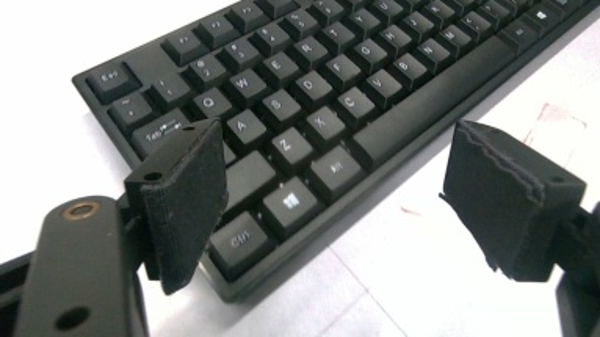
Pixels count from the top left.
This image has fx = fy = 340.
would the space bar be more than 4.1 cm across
no
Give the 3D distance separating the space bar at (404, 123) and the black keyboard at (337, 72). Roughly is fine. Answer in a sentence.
It comes to 4 cm.
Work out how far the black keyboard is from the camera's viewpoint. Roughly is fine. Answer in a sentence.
The black keyboard sits about 16 cm away.
